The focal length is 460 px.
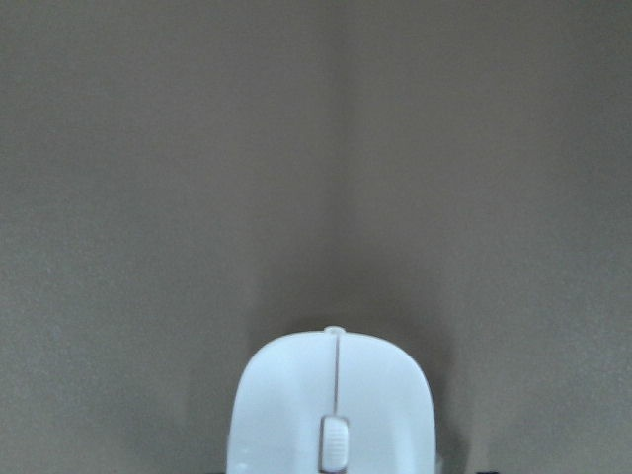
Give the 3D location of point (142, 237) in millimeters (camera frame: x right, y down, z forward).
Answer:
(-53, 0, 141)

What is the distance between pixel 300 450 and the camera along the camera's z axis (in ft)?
0.435

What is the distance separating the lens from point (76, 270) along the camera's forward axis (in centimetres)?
14.4

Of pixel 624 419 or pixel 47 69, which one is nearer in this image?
pixel 47 69

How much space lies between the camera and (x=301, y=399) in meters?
0.133

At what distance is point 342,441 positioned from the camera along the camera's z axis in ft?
0.433

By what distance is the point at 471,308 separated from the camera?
0.477 feet

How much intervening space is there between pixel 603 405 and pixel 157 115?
170 mm

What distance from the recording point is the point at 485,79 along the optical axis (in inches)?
5.12

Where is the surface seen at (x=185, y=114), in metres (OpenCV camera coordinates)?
(-0.038, -0.036, 0.133)

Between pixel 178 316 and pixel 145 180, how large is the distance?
0.144 ft

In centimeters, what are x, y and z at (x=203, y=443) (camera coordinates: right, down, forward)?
(-3.8, 7.0, 15.7)

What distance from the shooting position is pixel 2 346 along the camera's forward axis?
0.491ft

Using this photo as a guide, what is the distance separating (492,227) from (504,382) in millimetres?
53

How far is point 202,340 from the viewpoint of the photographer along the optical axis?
149 millimetres

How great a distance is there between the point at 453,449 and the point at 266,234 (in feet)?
0.321

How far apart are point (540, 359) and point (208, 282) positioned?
0.110 meters

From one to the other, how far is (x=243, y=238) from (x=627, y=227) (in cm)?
11.7

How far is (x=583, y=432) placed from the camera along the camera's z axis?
0.508 ft

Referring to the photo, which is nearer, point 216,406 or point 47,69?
point 47,69
